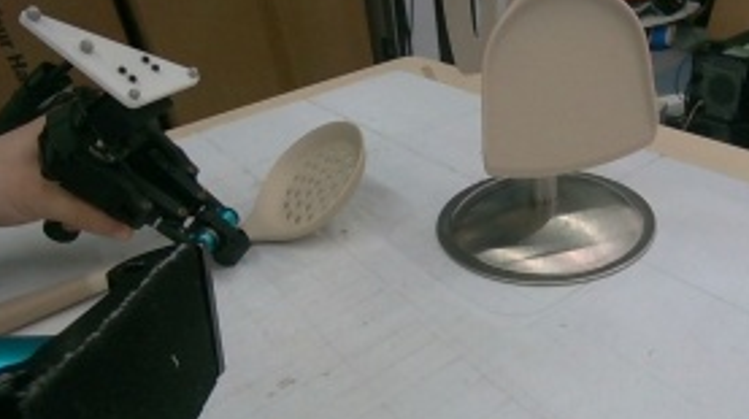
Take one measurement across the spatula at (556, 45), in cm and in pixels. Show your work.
Real span ≈ 8.1 cm
Edge pixels: (489, 49), (645, 40)
Span in pixels = sqrt((645 - 489)^2 + (49 - 40)^2) = 156 px
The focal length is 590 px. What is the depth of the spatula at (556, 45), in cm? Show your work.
Distance from the camera = focal length * real span / span in pixels = 590 * 8.1 / 156 = 30.6 cm
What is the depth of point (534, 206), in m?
0.409
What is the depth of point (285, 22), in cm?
192.4
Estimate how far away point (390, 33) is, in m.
2.207
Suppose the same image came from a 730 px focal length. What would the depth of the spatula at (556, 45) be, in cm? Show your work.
Distance from the camera = focal length * real span / span in pixels = 730 * 8.1 / 156 = 37.9 cm
